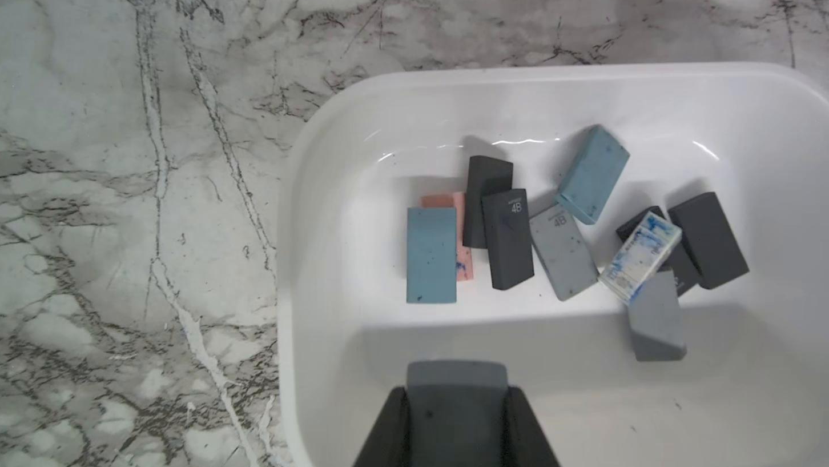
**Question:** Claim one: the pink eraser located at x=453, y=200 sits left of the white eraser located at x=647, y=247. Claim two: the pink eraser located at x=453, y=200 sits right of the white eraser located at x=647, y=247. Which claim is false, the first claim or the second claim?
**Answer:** The second claim

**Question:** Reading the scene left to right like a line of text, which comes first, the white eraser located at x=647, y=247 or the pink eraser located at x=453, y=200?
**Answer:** The pink eraser

